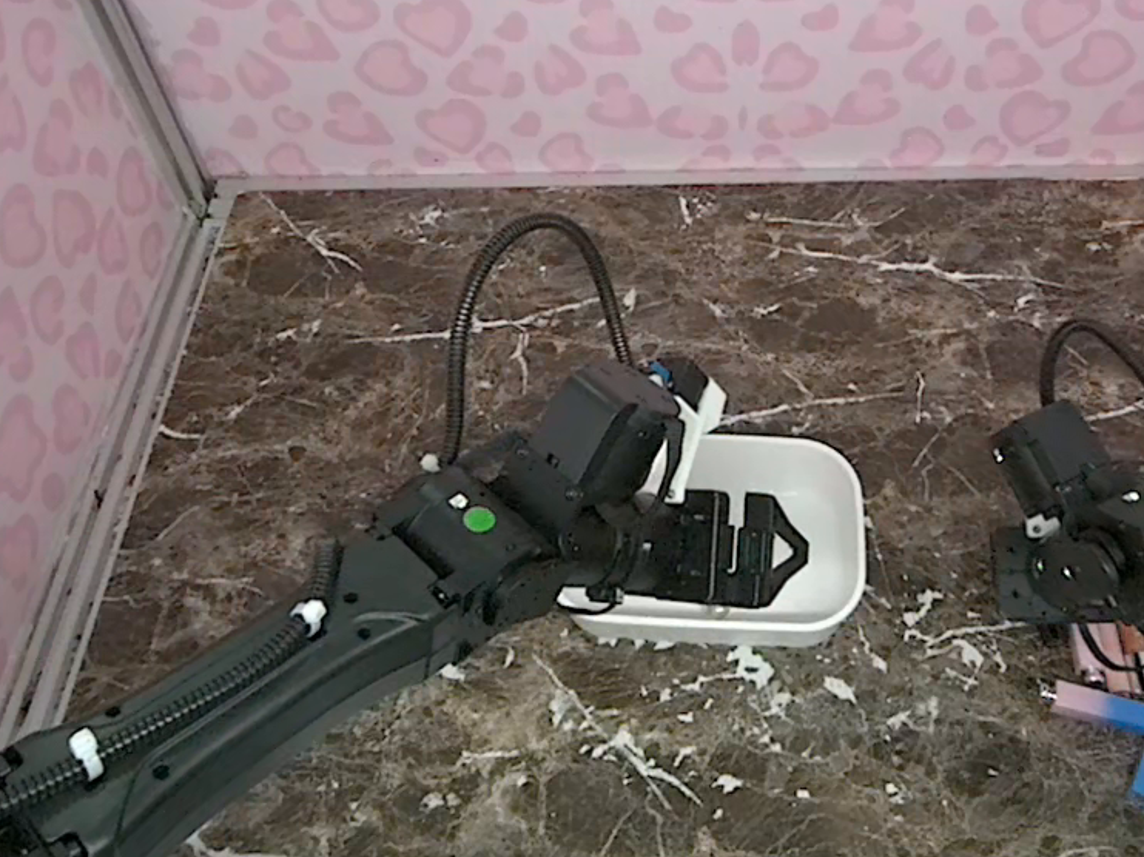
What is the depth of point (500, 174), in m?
1.275
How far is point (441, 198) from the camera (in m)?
1.243
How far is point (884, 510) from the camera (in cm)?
98.9
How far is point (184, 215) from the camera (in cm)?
127.8
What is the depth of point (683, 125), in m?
1.237
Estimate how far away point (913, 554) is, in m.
0.964
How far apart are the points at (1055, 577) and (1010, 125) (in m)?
0.606
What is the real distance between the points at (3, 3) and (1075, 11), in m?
0.960
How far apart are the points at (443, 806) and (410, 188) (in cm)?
64.6
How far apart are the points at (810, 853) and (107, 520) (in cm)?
65.8
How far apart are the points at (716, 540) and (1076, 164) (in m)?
0.776
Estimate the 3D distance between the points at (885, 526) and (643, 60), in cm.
51.4
